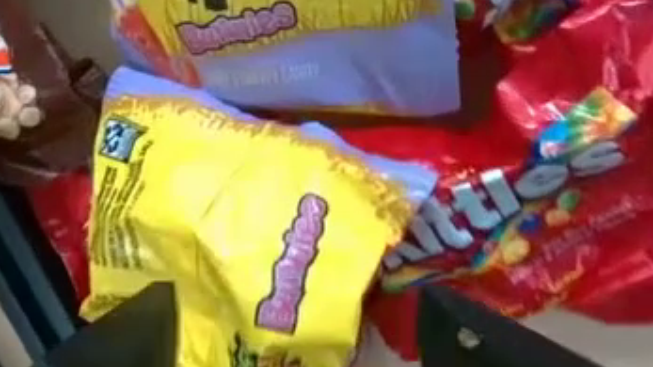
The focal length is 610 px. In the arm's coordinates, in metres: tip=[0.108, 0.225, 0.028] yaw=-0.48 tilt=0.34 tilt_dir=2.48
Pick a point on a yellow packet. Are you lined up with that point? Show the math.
Yellow packet: at (245, 271)
Going straight down, the gripper lands at: (304, 314)
Error right in the image: about -0.011 m
Error up in the image: about 0.008 m
Image right, in the arm's axes = (cos(yaw), sin(yaw)) = (cos(-0.48), sin(-0.48)) = (0.887, -0.462)
Image up, in the arm's axes = (-sin(yaw), cos(yaw)) = (0.462, 0.887)
Move = error right * image right + error up * image up = -0.011 * (0.887, -0.462) + 0.008 * (0.462, 0.887) = (-0.006, 0.012) m
Goal = tip + move = (0.108, 0.225) + (-0.006, 0.012) = (0.102, 0.237) m
Length of the move = sqrt((-0.006)^2 + 0.012^2) = 0.013 m
Lined up (within 0.02 m)? 0.013 < 0.02, so yes
